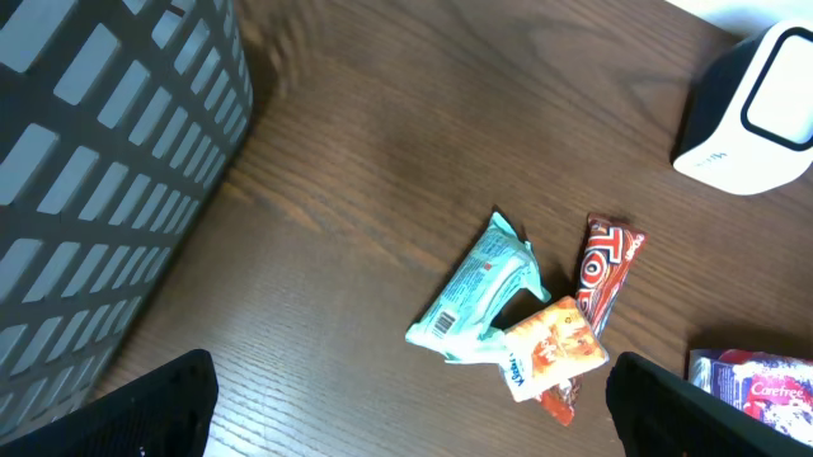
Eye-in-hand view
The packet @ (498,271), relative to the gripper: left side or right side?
right
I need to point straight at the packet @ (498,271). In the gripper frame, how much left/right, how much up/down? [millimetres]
right: 68; down: 95
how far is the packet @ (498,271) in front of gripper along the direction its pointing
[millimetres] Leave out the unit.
198
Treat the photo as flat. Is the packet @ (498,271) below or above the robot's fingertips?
above
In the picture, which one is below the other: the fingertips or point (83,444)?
point (83,444)
